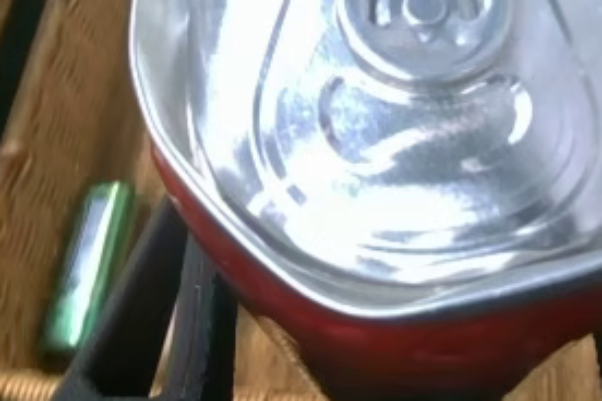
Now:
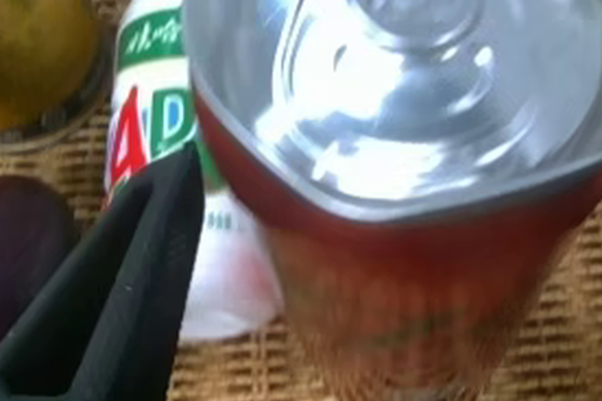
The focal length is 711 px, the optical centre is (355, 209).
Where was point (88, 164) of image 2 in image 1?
hidden
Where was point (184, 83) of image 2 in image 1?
hidden
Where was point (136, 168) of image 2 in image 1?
hidden
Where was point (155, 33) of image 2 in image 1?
out of view
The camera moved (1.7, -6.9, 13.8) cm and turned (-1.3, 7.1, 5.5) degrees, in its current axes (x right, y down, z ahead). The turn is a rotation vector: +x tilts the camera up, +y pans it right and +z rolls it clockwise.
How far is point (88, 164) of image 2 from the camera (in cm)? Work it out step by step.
Match in image 1: hidden, so can't triangulate
Estimated depth ≈ 24.7 cm
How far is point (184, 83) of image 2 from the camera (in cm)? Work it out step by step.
Match in image 1: hidden, so can't triangulate
Estimated depth ≈ 19.9 cm
